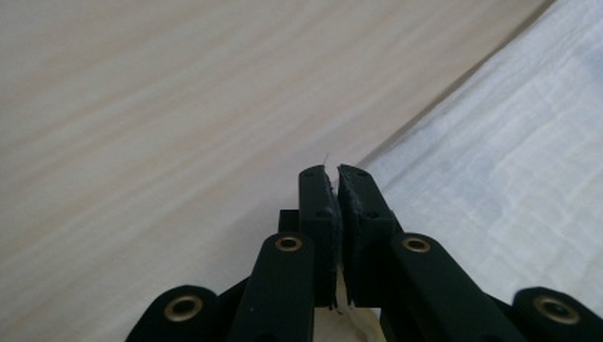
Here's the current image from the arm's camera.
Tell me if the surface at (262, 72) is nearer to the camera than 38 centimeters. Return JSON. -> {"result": true}
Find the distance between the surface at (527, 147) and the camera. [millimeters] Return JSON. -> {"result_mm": 158}
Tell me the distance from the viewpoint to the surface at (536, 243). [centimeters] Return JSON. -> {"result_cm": 13.4}
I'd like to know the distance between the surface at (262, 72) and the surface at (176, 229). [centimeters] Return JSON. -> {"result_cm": 9.8}
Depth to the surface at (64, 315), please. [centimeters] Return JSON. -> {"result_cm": 12.0}
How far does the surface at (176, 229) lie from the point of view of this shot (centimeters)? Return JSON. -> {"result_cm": 13.7}
